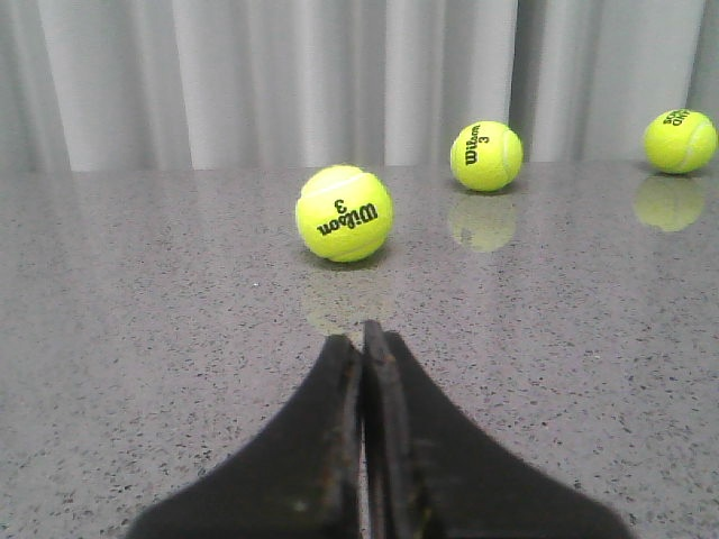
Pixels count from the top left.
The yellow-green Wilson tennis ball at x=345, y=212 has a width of 6.3 cm.
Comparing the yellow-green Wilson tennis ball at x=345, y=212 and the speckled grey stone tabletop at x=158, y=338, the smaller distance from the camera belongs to the speckled grey stone tabletop.
